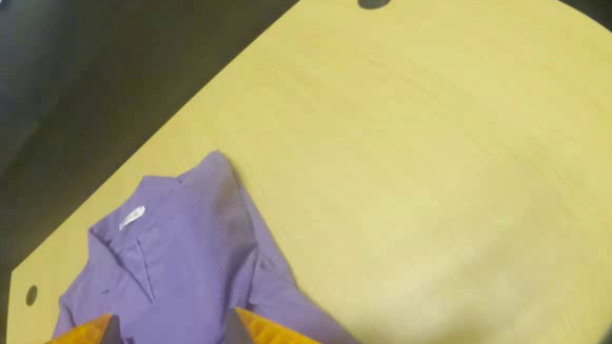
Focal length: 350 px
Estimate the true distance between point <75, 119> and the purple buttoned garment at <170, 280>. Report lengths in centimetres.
35.4
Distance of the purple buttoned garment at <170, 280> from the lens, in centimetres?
35.2
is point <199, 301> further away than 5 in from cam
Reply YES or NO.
YES.
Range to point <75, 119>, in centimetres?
45.9
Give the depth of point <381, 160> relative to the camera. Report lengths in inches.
12.3
